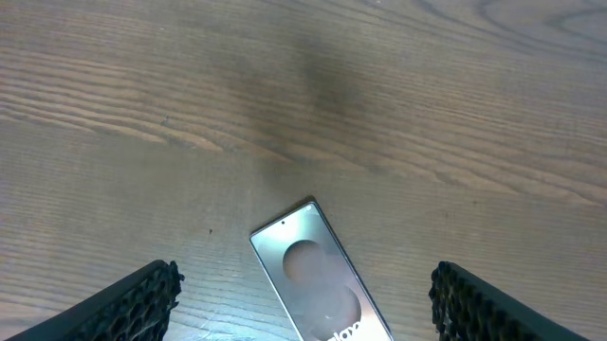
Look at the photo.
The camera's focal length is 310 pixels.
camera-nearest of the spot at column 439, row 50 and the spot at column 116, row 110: the spot at column 116, row 110
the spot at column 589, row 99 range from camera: 39.5 centimetres
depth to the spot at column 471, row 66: 38.7 centimetres
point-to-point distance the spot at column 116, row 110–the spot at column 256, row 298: 25.0 centimetres
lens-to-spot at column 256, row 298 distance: 30.5 centimetres
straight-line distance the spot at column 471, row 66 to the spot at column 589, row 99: 16.2 centimetres
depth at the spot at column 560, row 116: 38.5 centimetres
